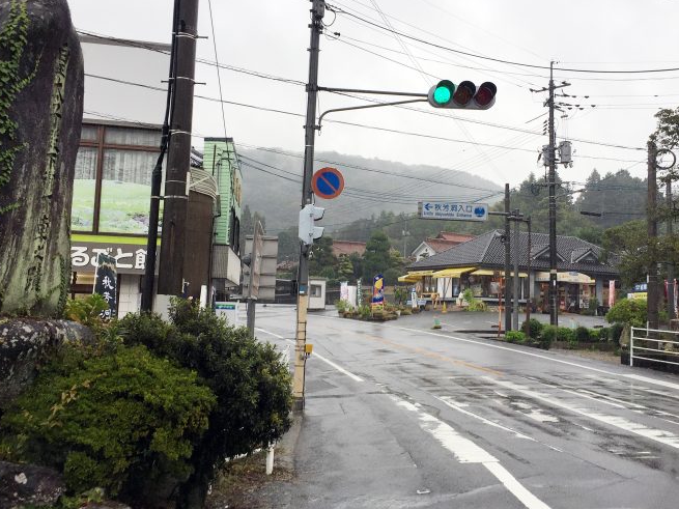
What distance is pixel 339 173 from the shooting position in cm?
1273

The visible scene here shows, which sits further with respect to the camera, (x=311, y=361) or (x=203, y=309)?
(x=311, y=361)

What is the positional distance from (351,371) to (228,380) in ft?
45.9

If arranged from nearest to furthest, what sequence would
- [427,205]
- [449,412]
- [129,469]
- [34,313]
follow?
[129,469], [34,313], [449,412], [427,205]

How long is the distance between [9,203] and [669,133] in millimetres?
19718

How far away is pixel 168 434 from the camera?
4.67 m

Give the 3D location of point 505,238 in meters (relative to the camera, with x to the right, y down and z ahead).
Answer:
(8.93, -0.83, 35.03)

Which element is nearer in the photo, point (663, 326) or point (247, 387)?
point (247, 387)

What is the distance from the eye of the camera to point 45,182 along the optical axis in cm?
567

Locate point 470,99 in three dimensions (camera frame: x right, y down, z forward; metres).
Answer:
(2.13, -2.53, 10.60)

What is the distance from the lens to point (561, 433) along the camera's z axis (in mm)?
9570

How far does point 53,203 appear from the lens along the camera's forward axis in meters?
5.85

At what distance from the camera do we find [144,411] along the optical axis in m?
4.70

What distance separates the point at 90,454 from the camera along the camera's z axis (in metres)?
4.47

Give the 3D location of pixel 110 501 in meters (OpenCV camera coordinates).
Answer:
(-1.50, 1.62, 4.45)

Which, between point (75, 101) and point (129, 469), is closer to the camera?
point (129, 469)

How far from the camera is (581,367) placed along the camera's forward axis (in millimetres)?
20202

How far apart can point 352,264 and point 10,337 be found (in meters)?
74.1

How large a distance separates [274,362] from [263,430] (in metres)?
0.63

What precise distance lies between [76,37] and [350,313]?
147 feet

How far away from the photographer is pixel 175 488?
5326mm

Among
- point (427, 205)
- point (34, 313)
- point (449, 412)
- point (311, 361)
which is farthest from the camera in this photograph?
point (427, 205)

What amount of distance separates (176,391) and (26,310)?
63.9 inches
